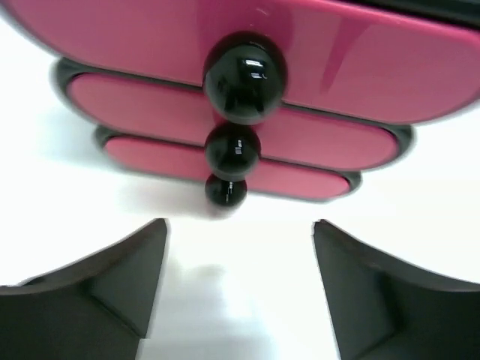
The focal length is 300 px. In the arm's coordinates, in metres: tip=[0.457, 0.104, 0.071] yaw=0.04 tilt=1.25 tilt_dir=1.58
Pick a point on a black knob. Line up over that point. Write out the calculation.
Black knob: pixel (232, 145)
Spot straight below the gripper: (230, 254)
Offset right in the image ≈ -0.005 m
Offset up in the image ≈ 0.037 m
Image right, in the arm's axes = (cos(yaw), sin(yaw)) = (cos(0.04), sin(0.04)) = (0.999, 0.040)
Image up, in the arm's axes = (-sin(yaw), cos(yaw)) = (-0.040, 0.999)
Move = offset right × image right + offset up × image up = -0.005 × (0.999, 0.040) + 0.037 × (-0.040, 0.999) = (-0.006, 0.037) m
Goal = tip + move = (0.457, 0.104) + (-0.006, 0.037) = (0.451, 0.141) m
Distance to move = √((-0.006)² + 0.037²) = 0.037 m
Lined up already (within 0.02 m)? 0.037 ≥ 0.02, so no
